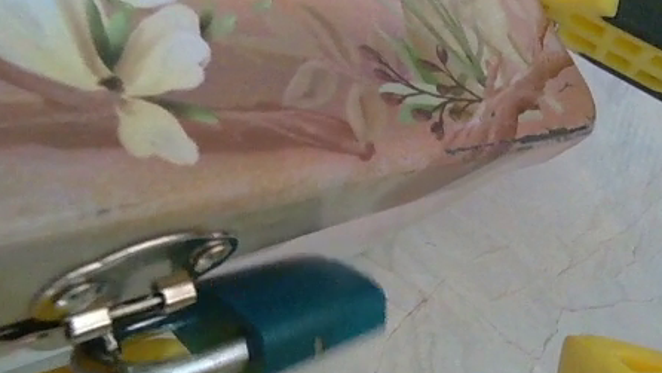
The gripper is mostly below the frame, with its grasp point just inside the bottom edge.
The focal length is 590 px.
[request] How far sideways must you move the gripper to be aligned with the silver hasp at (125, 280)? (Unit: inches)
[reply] Estimate: 1.0 in to the left.
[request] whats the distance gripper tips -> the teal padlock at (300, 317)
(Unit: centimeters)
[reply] The gap is 3.5 cm.
